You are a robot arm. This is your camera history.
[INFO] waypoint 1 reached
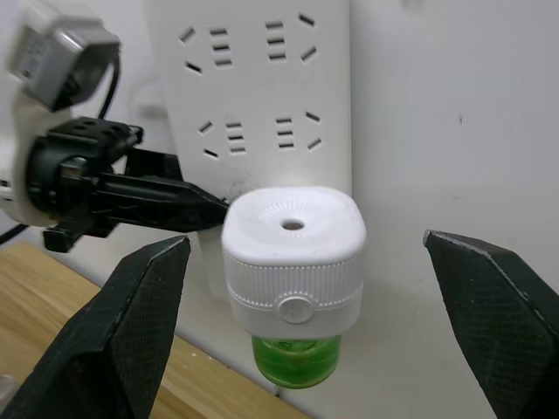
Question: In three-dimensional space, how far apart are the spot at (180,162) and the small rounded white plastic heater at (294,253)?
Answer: 3.5 in

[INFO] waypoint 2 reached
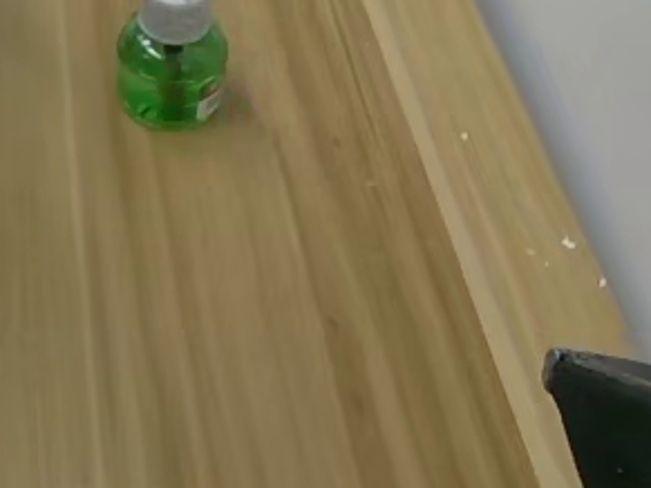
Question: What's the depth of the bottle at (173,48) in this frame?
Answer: 12.8 in

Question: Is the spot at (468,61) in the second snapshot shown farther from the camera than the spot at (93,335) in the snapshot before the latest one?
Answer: Yep

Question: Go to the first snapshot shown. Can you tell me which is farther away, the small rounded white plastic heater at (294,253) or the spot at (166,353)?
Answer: The small rounded white plastic heater at (294,253)

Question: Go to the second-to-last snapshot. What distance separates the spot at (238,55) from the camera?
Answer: 5.3 in

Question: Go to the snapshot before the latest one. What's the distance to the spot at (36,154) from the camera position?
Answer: 6.3 in

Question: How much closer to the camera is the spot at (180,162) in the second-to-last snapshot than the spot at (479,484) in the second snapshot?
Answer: 4.8 in

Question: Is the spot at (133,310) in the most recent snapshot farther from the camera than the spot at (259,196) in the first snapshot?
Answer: Yep

